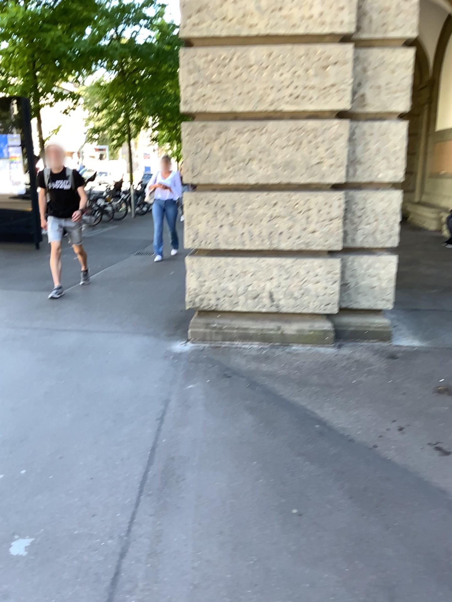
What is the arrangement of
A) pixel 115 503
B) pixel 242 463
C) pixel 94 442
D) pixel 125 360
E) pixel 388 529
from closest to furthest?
pixel 388 529 → pixel 115 503 → pixel 242 463 → pixel 94 442 → pixel 125 360

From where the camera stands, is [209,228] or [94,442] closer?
[94,442]

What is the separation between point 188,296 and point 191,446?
5.59ft

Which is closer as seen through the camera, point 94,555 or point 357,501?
point 94,555

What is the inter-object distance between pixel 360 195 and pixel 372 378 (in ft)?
4.68

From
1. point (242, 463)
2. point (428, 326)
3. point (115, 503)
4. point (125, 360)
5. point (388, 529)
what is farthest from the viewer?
point (428, 326)

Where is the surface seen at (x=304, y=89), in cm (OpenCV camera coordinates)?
(55, -152, 361)

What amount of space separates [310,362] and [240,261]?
3.16ft

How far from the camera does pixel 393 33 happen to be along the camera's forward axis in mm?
3648

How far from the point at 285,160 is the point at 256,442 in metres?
2.14

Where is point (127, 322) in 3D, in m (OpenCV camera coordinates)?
(-0.94, 0.22, 4.73)

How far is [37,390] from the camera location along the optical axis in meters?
3.24

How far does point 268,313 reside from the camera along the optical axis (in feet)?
13.4

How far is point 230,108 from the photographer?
145 inches

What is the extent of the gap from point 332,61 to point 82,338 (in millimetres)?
2914

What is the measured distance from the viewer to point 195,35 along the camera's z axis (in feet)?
11.8

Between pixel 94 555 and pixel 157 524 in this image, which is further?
pixel 157 524

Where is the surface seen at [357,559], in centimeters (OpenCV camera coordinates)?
(49, 97, 186)

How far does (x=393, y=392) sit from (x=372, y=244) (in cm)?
127

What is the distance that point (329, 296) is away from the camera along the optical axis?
401 centimetres

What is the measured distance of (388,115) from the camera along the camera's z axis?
3.76m

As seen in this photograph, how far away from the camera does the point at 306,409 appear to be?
306 cm

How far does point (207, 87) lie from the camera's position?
3674 mm
